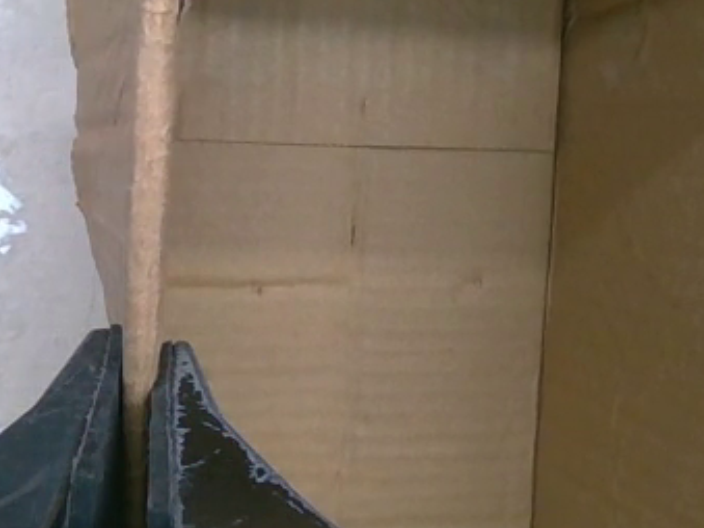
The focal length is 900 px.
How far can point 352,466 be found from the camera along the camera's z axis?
0.903ft

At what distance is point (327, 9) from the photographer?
24.9 cm

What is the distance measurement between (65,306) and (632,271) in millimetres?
195

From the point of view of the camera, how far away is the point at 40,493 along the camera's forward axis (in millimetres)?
78

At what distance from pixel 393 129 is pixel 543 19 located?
0.054 metres

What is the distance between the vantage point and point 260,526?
2.96 inches

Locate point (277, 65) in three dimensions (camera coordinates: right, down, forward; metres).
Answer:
(-0.021, -0.056, 0.249)

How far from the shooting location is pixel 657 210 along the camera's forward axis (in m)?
0.242

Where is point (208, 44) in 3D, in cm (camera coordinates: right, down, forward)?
(-4.0, -6.0, 24.1)

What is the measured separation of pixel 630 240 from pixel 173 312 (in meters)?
0.124

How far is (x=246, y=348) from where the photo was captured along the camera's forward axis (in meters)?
0.260

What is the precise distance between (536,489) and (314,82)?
5.51 inches

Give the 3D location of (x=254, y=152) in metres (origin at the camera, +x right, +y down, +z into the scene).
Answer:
(-0.028, -0.031, 0.251)

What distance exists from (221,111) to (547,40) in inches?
3.85

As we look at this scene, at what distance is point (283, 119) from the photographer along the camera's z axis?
0.252m

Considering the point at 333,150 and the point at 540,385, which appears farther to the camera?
the point at 540,385

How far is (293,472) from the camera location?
270 millimetres

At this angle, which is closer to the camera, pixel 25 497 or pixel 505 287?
pixel 25 497

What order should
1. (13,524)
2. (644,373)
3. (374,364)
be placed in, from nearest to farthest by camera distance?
(13,524) → (644,373) → (374,364)

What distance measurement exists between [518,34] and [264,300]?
4.18 inches

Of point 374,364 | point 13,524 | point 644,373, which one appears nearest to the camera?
point 13,524

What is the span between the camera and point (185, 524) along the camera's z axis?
0.074 m

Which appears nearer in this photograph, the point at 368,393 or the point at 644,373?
the point at 644,373
